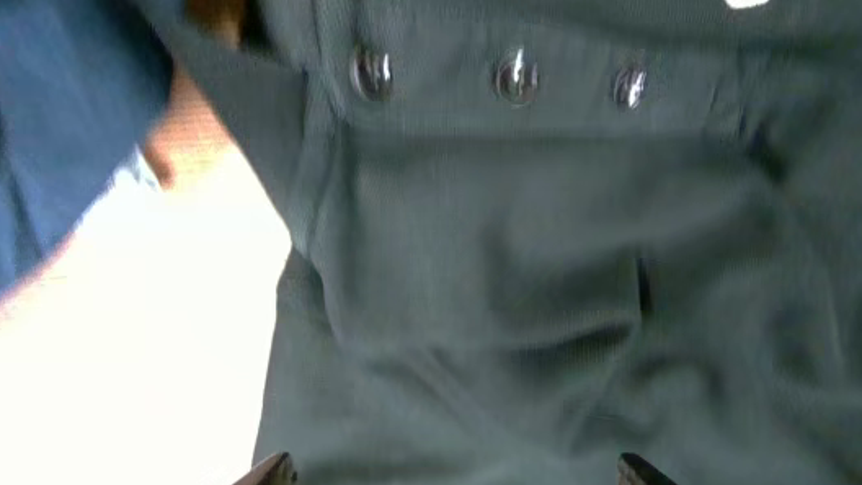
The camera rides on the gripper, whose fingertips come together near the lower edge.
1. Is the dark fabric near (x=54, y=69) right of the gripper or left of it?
left
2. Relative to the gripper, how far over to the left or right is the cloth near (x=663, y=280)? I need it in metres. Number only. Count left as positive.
-0.079
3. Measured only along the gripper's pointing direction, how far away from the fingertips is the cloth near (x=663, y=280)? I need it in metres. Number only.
0.114
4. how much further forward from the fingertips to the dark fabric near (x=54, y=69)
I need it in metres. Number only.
0.056
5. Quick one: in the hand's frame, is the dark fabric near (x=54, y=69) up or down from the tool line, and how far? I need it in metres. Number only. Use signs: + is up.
+0.065
